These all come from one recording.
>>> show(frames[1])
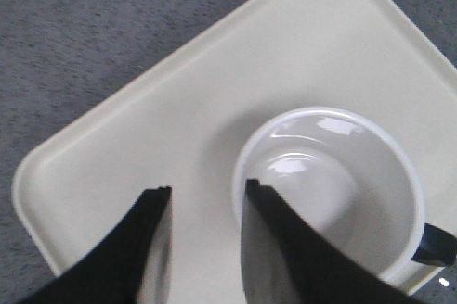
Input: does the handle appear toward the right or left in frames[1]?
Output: right
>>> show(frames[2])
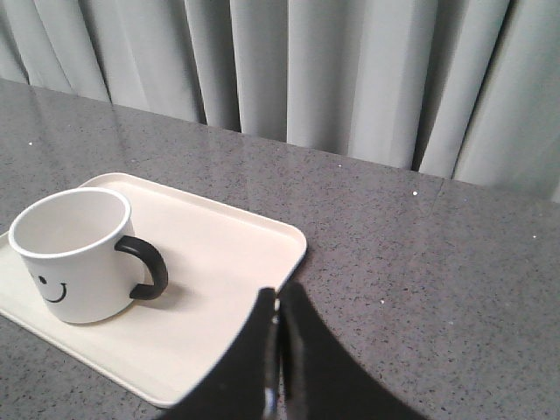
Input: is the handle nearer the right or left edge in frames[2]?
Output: left
